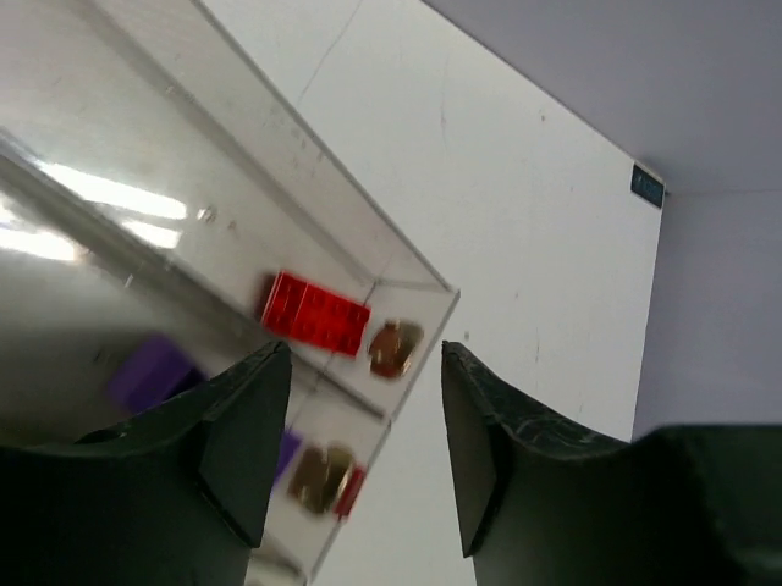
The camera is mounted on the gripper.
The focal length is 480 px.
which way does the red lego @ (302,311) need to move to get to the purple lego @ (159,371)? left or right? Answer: Left
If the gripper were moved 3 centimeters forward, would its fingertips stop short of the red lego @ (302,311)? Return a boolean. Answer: True
